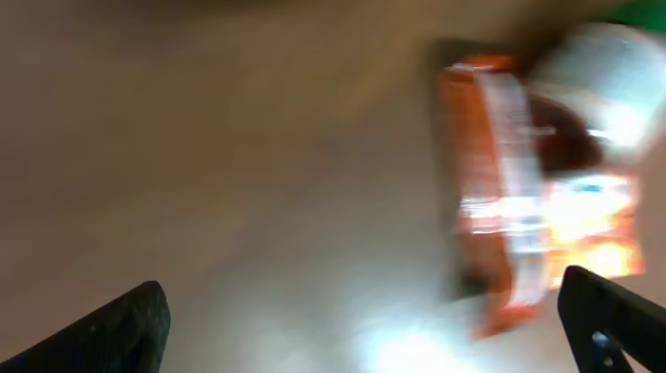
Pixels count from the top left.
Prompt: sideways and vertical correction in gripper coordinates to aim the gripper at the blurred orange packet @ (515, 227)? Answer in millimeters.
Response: To center the blurred orange packet @ (515, 227) on the tool axis, the gripper moves 93 mm right and 55 mm down.

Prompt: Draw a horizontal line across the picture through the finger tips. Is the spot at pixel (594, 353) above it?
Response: No.

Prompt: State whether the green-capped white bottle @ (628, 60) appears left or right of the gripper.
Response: right

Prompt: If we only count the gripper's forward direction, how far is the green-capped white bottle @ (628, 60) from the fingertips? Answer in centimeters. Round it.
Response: Still 13 cm.

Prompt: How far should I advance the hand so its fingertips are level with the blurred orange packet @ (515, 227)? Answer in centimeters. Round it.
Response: The blurred orange packet @ (515, 227): 12 cm.

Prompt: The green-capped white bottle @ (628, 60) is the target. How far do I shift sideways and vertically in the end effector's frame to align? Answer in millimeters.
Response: Move the gripper 140 mm right and 38 mm up.

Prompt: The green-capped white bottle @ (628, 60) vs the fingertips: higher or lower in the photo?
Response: In the photo, the green-capped white bottle @ (628, 60) appears higher than the fingertips.

